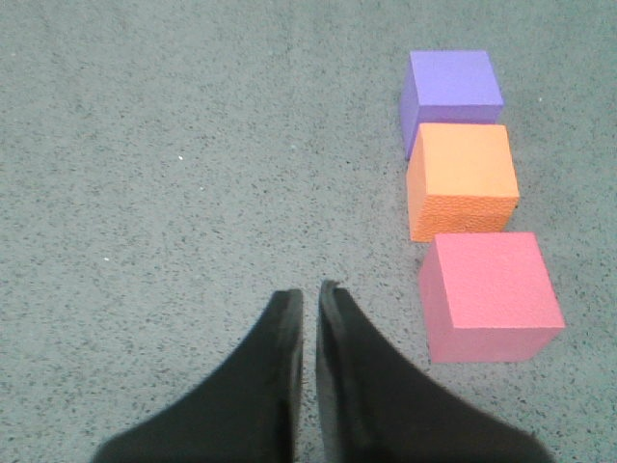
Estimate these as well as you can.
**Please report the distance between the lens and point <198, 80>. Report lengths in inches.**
17.9in

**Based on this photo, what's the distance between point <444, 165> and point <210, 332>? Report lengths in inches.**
7.5in

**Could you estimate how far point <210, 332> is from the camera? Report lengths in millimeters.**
312mm

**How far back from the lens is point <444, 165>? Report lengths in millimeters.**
314mm

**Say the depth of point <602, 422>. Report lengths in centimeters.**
27.8cm

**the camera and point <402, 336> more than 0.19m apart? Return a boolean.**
True

